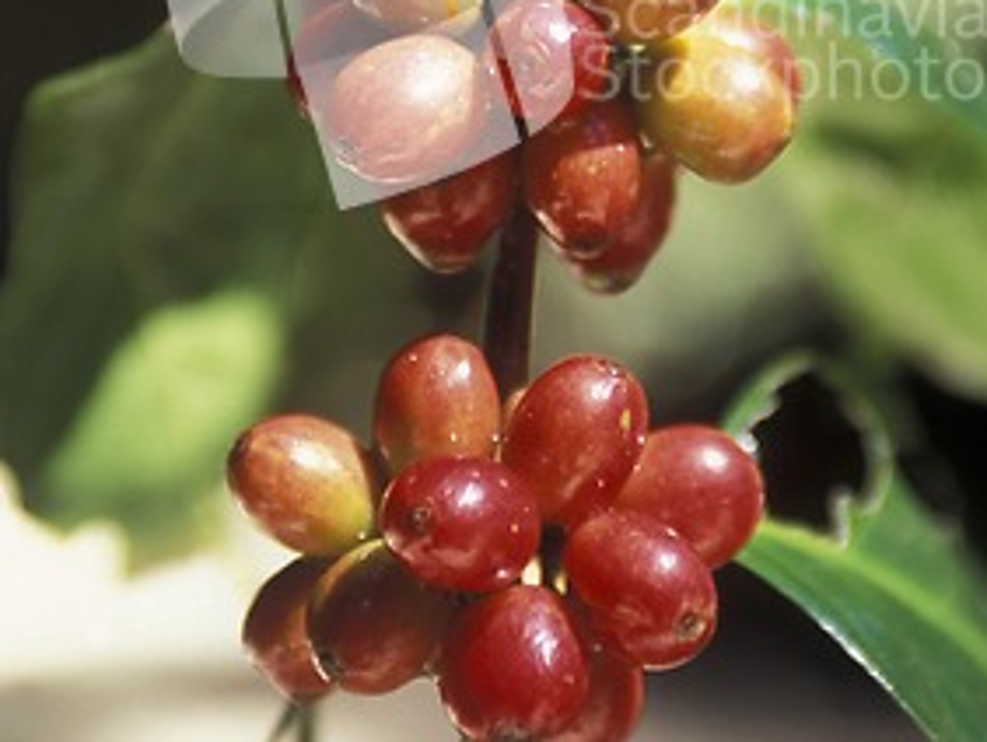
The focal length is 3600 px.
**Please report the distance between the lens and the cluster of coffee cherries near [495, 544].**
0.310 m

